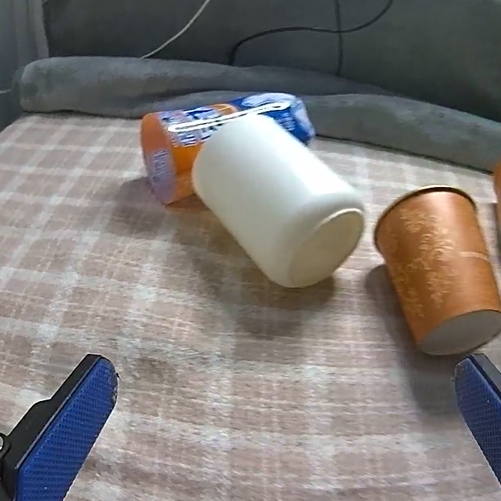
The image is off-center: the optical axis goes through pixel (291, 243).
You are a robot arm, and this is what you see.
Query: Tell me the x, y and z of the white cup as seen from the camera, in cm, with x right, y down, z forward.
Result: (0.3, -1.3, 20.4)
